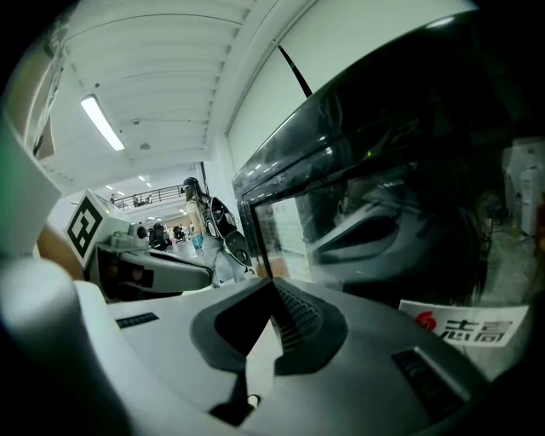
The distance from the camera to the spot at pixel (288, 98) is 0.84 m.
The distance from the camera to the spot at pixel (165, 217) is 5.69 m.
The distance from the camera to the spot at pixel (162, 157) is 2.38 m.
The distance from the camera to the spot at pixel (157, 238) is 2.90 m.
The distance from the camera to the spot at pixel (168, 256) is 0.15 m.
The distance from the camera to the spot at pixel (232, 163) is 2.16 m.
